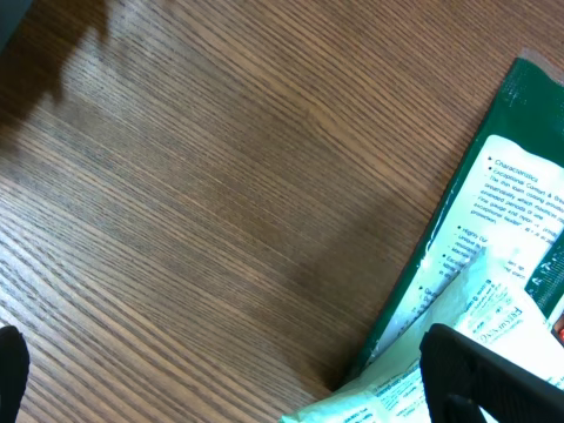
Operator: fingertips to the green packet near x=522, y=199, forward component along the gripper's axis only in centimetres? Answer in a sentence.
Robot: The green packet near x=522, y=199 is 9.0 cm ahead.
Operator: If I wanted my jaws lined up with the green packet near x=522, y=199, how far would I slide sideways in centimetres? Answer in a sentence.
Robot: My estimate is 13.8 cm to the right.
